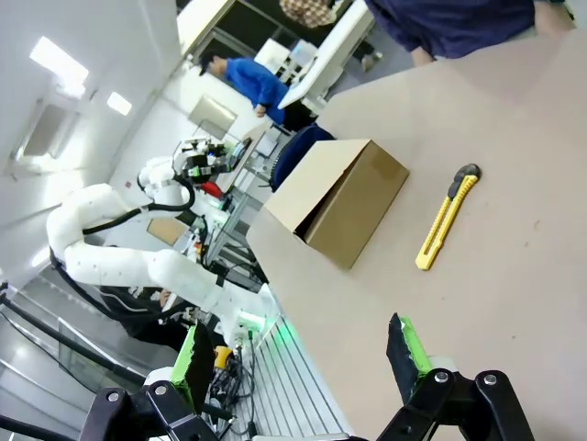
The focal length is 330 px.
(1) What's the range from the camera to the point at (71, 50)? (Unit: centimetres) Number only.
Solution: 203.8
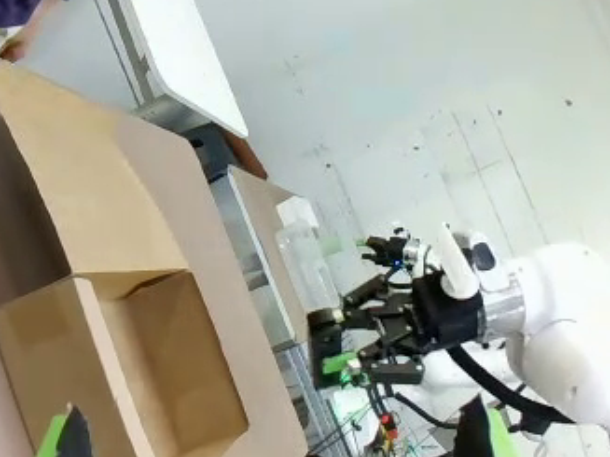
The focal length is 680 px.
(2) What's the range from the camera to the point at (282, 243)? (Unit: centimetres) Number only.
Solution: 224.2
